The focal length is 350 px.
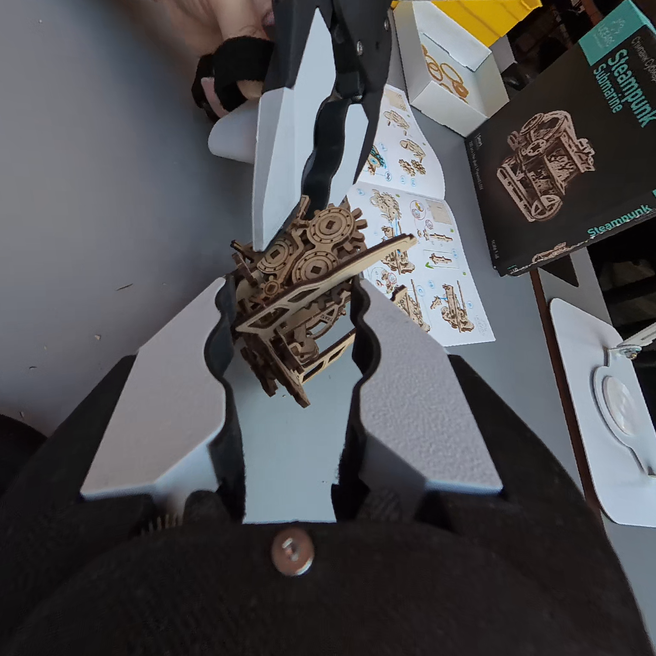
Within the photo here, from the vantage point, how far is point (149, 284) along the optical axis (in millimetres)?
179

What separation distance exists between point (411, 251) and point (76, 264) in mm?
250

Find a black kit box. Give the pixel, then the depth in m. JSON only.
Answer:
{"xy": [604, 141], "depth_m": 0.312}

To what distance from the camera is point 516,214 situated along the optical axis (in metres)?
0.371

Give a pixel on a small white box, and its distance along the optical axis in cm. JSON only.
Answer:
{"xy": [450, 69], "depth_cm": 50.1}

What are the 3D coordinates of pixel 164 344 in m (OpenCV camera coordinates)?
(-0.045, 0.004, 0.092)

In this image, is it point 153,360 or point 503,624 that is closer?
point 503,624

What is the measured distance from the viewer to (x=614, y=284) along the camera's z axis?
2183mm

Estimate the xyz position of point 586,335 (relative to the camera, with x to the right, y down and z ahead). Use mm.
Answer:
(300, 5, 443)

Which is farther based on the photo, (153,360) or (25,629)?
(153,360)

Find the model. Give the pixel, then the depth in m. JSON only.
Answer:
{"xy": [296, 295], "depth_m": 0.133}

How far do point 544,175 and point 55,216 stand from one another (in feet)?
1.331

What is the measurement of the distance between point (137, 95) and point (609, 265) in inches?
104.27

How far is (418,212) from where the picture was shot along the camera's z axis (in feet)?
1.095

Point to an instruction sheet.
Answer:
(414, 232)

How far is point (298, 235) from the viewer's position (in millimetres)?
150

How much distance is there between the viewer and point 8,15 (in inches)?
6.89

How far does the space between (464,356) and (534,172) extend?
8.20 inches

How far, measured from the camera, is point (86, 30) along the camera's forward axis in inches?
7.87

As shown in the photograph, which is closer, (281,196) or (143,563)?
(143,563)

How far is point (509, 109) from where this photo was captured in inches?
15.63
